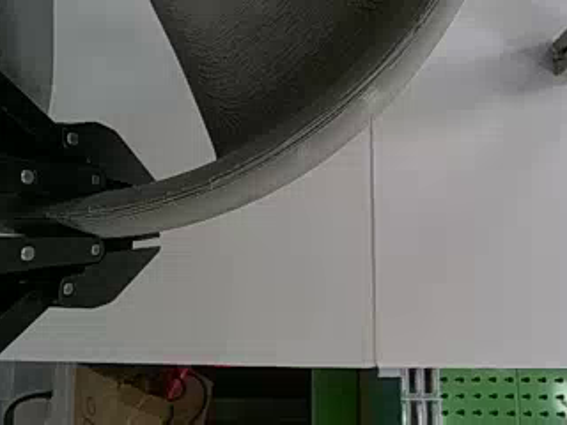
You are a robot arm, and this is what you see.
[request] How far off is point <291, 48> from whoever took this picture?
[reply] ~123 mm.
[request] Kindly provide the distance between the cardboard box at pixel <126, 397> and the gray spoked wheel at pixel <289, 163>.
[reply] ~752 mm.
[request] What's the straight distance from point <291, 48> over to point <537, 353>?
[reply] ~355 mm.
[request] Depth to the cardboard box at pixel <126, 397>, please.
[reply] ~709 mm.
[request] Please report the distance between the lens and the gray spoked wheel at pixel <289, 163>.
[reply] ~107 mm.
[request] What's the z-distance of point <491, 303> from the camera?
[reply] ~337 mm.
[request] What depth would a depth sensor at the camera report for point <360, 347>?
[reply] ~349 mm.
